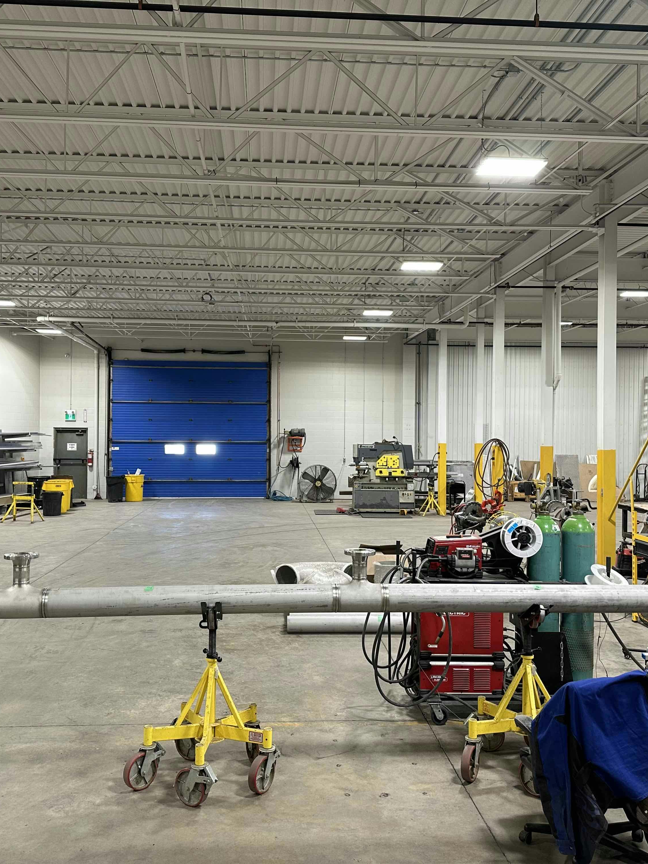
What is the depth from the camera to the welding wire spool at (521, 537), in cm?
475.8
